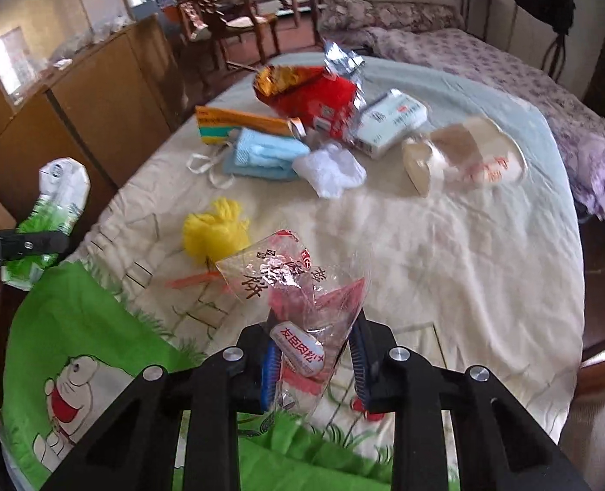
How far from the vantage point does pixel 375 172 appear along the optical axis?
21.4cm

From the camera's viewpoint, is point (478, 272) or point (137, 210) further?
point (137, 210)

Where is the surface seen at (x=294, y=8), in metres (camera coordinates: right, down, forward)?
(-0.125, -2.450, 1.964)

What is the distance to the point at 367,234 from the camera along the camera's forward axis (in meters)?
0.18

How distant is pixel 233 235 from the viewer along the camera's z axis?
0.17m

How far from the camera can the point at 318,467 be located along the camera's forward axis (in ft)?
0.37

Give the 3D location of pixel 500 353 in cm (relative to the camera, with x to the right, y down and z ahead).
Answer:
(12.3, 7.0, 12.5)

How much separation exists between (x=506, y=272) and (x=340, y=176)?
0.459 feet

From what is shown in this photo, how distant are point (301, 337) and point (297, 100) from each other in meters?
0.19

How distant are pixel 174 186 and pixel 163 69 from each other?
1365 mm

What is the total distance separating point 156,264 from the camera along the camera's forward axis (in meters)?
0.20

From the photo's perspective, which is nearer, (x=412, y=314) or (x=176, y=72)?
(x=412, y=314)

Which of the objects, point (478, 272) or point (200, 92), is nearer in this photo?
point (478, 272)

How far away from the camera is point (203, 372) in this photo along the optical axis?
68mm

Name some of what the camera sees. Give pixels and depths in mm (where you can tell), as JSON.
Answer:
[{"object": "long wooden cabinet", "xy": [77, 102]}, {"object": "purple floral blanket", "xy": [511, 72], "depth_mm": 699}, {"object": "bed", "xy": [468, 271], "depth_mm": 157}]

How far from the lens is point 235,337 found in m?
0.16

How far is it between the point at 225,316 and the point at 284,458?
10.0 cm

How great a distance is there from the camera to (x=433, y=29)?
99.8cm
